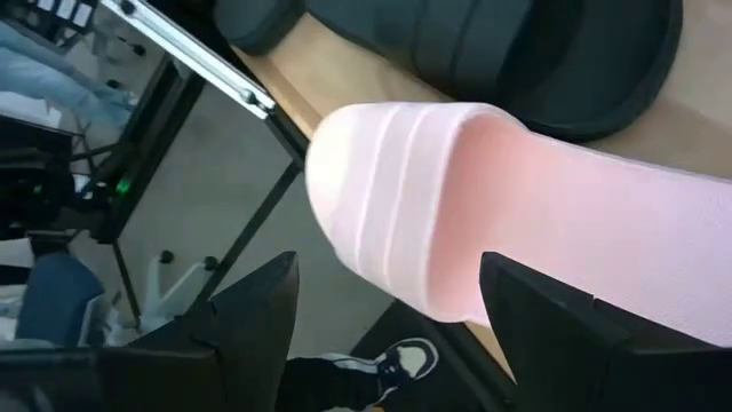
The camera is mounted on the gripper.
nearer the camera, the point at <307, 244> or the point at <126, 276> = point at <307, 244>
Euclidean distance the point at <127, 152> to the point at <191, 147> (centimeters) = 169
the point at <495, 203> compared to the point at <170, 245>, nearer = point at <495, 203>
range to the point at <191, 147> (centimeters) = 197
the point at <495, 203> → the point at <307, 244> length (centimeters) = 124
